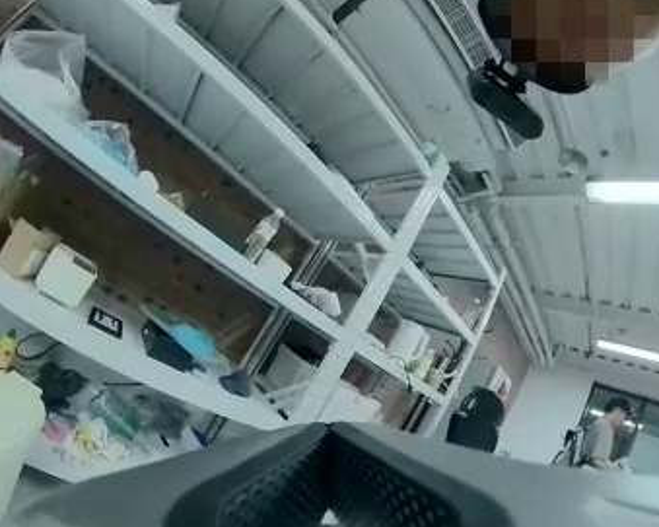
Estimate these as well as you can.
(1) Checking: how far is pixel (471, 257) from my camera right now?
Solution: 1.69 metres
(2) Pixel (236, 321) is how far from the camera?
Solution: 1.48 metres
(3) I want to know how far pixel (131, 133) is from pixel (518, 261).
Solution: 3.04 metres
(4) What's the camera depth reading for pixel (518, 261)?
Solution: 2.50 metres
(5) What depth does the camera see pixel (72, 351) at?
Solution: 0.96 metres
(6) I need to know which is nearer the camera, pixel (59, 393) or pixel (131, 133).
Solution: pixel (59, 393)
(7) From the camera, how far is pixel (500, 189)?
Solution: 2.16 metres
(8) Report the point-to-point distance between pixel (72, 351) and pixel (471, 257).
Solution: 2.11 metres
